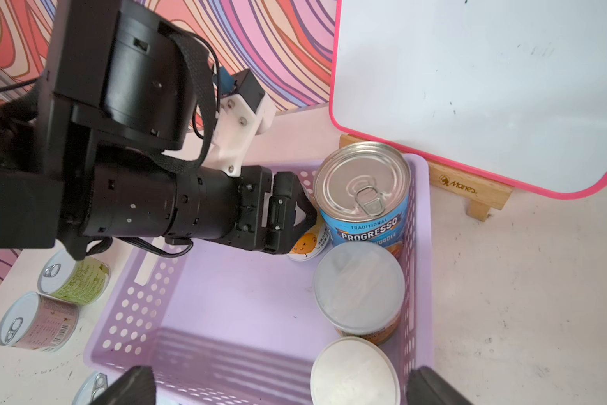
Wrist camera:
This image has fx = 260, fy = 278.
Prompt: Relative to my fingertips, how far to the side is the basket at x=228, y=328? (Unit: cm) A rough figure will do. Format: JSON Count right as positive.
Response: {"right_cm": -7}

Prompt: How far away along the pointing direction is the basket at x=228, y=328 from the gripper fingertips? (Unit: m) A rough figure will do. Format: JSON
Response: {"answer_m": 0.19}

